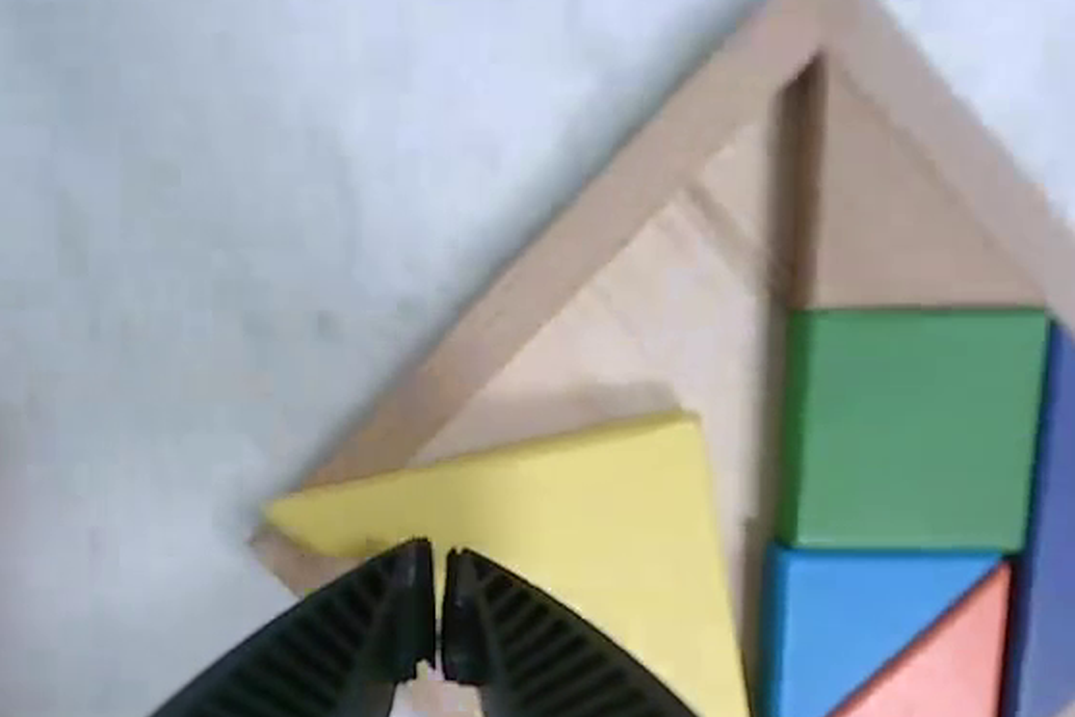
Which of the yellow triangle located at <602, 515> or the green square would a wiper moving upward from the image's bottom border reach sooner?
The yellow triangle.
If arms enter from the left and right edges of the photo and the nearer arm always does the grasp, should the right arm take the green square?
Yes.
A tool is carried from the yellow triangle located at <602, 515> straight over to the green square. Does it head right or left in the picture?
Right.
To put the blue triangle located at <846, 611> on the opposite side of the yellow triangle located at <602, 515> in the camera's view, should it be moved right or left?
Left.
